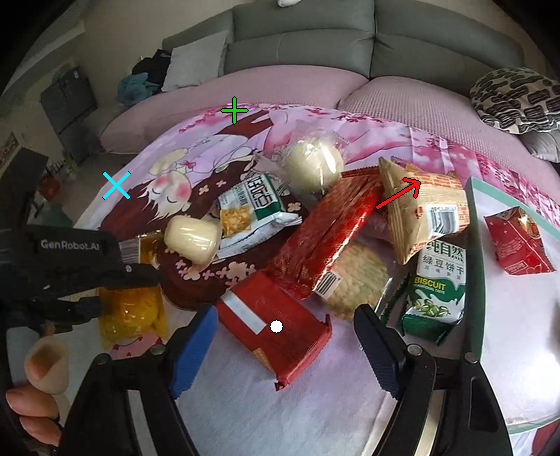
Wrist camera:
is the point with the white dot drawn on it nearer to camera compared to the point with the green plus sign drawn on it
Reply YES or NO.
YES.
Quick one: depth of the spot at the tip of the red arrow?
4.3 inches.
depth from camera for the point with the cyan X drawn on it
10.9 inches.
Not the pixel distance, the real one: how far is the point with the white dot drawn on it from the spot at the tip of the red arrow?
4.7 inches.
